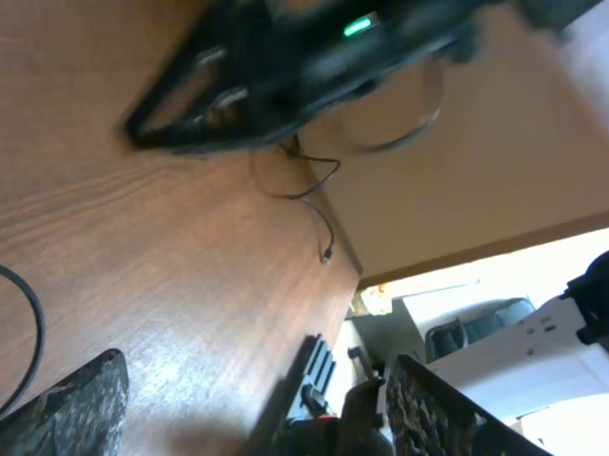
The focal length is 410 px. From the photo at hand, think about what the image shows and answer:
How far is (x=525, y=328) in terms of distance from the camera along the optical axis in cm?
35.1

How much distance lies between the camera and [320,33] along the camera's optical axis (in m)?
0.212

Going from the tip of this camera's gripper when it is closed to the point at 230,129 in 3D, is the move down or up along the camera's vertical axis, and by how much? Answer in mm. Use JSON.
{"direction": "up", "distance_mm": 82}

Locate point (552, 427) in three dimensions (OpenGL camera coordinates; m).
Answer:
(1.578, -1.279, -2.768)

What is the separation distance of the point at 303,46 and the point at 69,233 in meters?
0.277

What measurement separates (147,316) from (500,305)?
2594 millimetres

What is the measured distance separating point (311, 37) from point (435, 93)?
0.670 meters

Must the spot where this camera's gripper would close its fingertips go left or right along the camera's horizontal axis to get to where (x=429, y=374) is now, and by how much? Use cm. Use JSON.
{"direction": "right", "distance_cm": 3.5}

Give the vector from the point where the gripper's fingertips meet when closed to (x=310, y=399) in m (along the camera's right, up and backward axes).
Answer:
(0.016, -0.189, -0.442)

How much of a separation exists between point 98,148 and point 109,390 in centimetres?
40.2

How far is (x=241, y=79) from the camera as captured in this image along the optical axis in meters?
0.195

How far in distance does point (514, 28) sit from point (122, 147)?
683mm

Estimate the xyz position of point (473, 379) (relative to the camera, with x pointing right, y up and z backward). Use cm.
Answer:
(14.1, -12.7, -35.9)

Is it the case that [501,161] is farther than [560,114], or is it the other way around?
[501,161]

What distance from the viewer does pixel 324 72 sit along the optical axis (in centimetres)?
21.4

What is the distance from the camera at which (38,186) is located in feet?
1.133

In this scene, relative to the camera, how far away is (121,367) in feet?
0.292

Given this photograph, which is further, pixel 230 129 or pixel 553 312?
pixel 553 312

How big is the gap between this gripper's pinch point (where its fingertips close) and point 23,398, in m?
0.281

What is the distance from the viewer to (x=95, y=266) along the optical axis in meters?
0.369

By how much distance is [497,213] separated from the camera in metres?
0.857

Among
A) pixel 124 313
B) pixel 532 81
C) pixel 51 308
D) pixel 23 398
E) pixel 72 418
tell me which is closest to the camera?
pixel 72 418

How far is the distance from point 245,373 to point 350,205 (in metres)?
0.541

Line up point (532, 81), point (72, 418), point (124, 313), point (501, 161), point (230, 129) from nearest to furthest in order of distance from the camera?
point (72, 418)
point (230, 129)
point (124, 313)
point (532, 81)
point (501, 161)

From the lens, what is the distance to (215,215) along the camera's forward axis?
0.559 meters

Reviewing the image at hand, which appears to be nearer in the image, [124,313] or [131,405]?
[131,405]

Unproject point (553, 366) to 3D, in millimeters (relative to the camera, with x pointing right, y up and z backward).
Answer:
(186, -104, -325)
